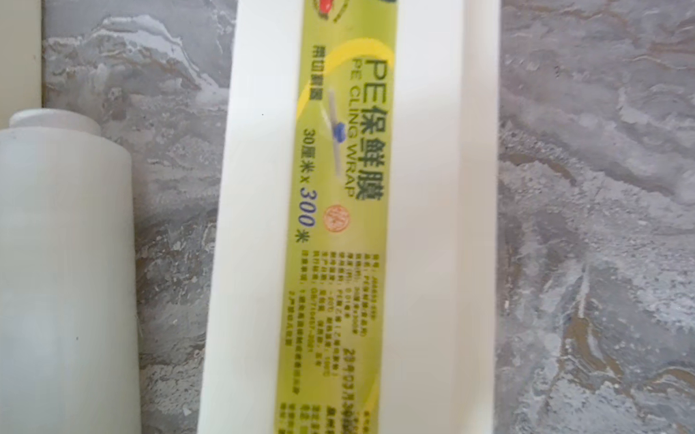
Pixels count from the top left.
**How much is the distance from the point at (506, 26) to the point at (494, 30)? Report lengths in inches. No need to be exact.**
4 in

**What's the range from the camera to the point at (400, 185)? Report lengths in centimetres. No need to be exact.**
14 cm

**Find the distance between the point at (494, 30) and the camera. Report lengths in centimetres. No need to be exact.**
16 cm

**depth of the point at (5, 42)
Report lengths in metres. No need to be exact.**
0.27 m

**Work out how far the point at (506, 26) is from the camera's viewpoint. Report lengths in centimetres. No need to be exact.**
24 cm

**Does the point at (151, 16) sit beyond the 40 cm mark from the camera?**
no

